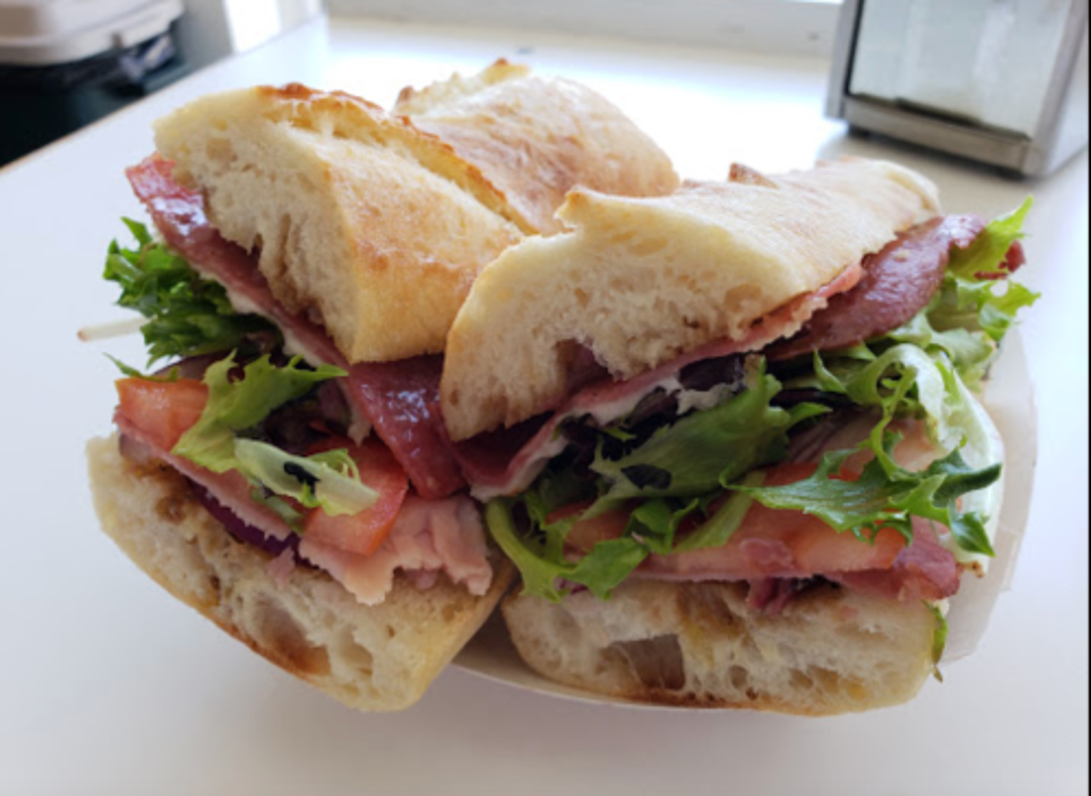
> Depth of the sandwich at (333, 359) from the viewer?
It's 29.1 cm away.
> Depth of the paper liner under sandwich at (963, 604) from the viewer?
It's 28.3 cm away.
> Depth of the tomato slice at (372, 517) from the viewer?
It's 27.7 cm away.
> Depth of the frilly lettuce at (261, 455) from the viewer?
It's 27.9 cm away.
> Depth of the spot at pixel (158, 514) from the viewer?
It's 30.1 cm away.
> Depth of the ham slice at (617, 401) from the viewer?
It's 27.6 cm away.
